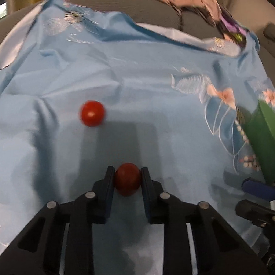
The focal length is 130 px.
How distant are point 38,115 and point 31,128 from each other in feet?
0.063

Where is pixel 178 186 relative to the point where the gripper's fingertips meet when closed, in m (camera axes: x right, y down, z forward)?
(0.055, 0.020, 0.004)

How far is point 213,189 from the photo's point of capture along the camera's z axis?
137 millimetres

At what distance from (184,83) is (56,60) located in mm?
255

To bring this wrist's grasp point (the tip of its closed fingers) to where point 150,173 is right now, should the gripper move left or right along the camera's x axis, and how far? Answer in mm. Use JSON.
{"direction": "right", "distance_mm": 23}

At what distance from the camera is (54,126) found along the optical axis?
0.448 feet

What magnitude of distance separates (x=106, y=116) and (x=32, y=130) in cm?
9.3

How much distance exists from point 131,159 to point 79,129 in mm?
72

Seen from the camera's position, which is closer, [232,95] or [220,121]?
[220,121]

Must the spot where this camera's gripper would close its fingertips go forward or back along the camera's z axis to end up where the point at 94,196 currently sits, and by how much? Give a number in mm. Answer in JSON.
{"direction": "back", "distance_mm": 56}

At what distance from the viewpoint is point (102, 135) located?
0.149 m

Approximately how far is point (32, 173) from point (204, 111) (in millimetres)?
255

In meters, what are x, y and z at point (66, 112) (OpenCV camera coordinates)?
(-0.089, -0.032, 0.144)

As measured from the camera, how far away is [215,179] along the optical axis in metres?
0.145

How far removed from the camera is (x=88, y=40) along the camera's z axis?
291 mm

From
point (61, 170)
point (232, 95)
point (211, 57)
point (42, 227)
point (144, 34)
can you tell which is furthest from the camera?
point (211, 57)

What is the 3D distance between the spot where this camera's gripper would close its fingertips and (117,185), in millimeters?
26

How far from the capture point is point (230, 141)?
0.174 meters

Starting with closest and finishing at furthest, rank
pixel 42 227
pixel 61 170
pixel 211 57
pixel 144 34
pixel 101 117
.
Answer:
pixel 42 227 < pixel 61 170 < pixel 101 117 < pixel 144 34 < pixel 211 57

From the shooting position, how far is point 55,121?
0.138 m

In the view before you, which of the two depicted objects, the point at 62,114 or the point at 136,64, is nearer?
the point at 62,114

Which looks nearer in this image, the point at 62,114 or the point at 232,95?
the point at 62,114

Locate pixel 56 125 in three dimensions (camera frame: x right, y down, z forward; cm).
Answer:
(-10.1, -1.5, 13.8)

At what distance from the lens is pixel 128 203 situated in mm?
116

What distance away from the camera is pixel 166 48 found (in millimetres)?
340

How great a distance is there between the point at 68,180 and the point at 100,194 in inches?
2.29

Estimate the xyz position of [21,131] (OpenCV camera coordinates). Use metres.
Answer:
(-0.119, -0.006, 0.093)
